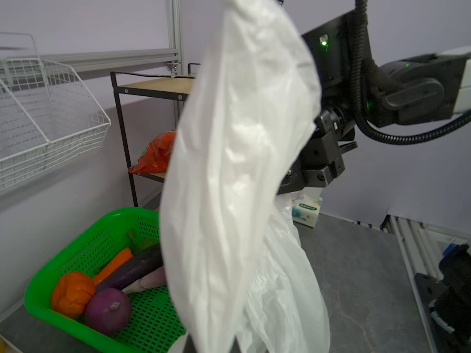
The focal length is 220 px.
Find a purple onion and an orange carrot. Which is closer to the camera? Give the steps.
Purple onion: at (108, 311), depth: about 36.1 cm
Orange carrot: at (113, 265), depth: about 46.5 cm
Comparison: 36.1 < 46.5
Closer to the camera: purple onion
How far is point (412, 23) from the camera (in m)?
0.48
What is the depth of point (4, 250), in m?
0.42
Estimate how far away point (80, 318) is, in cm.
38.2
